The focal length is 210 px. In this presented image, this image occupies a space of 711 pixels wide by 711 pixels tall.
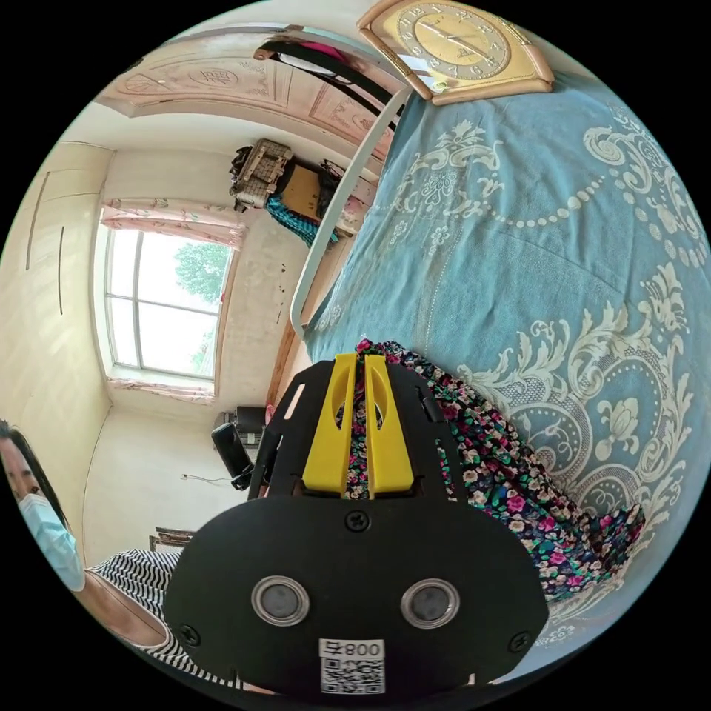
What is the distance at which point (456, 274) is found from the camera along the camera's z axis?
0.32m

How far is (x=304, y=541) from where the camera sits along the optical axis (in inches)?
1.55

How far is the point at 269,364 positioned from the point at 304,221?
2.68 m

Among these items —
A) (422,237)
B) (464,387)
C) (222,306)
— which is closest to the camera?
(464,387)

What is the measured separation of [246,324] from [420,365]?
3574 millimetres

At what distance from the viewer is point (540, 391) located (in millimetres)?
198

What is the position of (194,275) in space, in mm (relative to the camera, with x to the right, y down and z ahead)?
(-2542, -1350, 2490)

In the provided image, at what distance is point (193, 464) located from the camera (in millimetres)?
3166

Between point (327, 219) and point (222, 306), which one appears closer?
point (327, 219)

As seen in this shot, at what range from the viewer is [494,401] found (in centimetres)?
25.0

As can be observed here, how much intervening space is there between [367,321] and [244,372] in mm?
3896

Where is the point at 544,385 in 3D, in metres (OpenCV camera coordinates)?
(0.231, 0.028, 0.194)

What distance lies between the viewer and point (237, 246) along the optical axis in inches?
92.92

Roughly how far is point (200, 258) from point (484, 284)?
362.4cm

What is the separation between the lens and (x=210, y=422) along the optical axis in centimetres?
394.6

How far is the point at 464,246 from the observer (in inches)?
12.05

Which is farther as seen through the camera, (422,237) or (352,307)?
(352,307)

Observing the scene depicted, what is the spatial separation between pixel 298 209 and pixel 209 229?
54.78 inches

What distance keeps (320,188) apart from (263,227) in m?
1.15

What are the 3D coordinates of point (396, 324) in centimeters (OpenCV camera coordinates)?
(8.3, -8.2, 43.4)

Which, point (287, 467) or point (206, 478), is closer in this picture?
point (287, 467)

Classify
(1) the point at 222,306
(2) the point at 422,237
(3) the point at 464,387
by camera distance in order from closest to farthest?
(3) the point at 464,387 < (2) the point at 422,237 < (1) the point at 222,306

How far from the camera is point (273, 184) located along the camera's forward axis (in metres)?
1.43
